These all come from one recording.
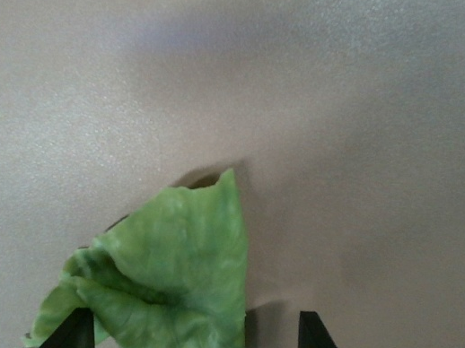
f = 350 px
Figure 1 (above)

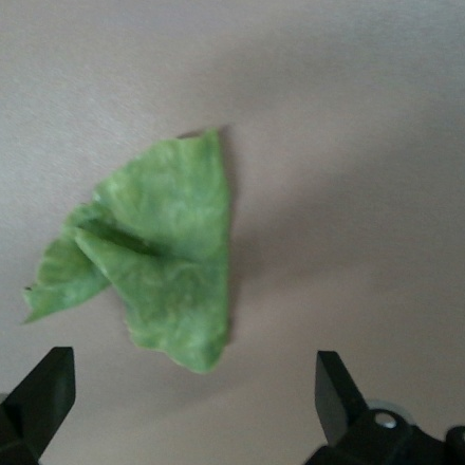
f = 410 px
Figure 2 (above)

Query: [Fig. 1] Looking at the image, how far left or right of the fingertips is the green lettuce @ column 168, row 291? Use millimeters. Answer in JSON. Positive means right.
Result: {"right_mm": -11}
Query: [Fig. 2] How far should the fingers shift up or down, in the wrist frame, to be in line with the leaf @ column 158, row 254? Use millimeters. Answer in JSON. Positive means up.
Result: {"up_mm": 41}
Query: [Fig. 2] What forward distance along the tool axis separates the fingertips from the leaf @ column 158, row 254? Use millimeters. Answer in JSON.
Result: {"value_mm": 36}
